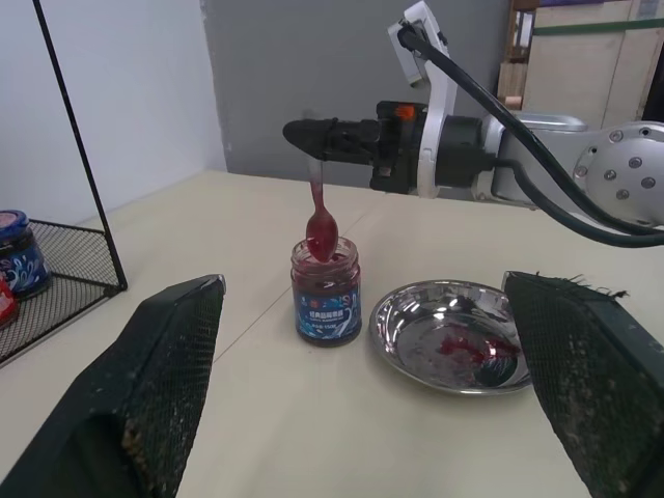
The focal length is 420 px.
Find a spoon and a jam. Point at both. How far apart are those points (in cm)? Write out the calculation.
Spoon: at (322, 227), depth ≈ 30.8 cm
Jam: at (326, 287), depth ≈ 31.8 cm
Offset across the image ≈ 4.6 cm
Depth offset = 31.8 - 30.8 = 1.0 cm
Straight-line distance = sqrt(offset across the image^2 + depth offset^2) = sqrt(4.6^2 + 1.0^2) = 4.7 cm
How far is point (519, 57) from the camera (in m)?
0.64
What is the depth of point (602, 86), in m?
0.60
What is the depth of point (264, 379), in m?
0.32
